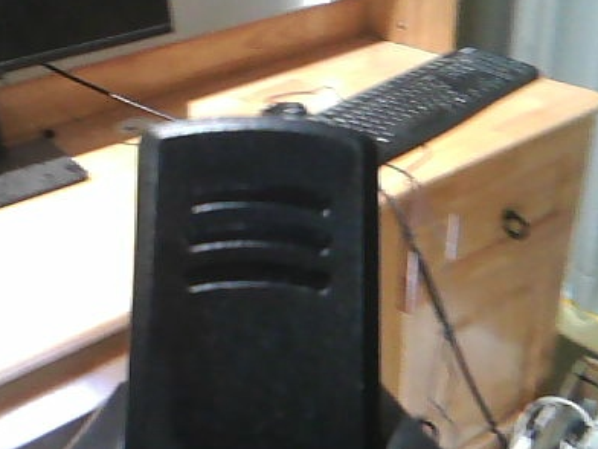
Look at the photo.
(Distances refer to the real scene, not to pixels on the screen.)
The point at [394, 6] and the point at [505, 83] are 34 cm apart.
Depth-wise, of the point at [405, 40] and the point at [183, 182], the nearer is the point at [183, 182].
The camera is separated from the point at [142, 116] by 121 cm.
